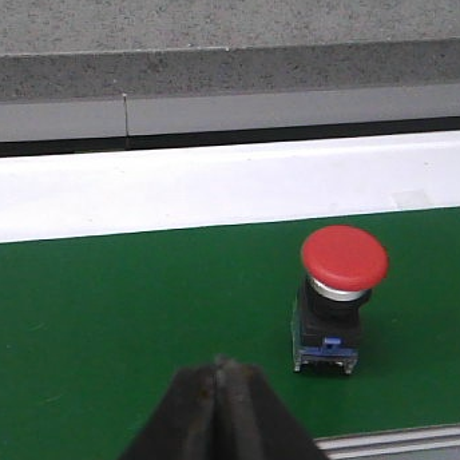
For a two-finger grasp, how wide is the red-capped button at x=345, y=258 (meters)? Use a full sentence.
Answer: The real-world width of the red-capped button at x=345, y=258 is close to 0.037 meters.
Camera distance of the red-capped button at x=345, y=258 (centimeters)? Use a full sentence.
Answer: Looking through the camera, the red-capped button at x=345, y=258 is about 29.2 centimeters away.
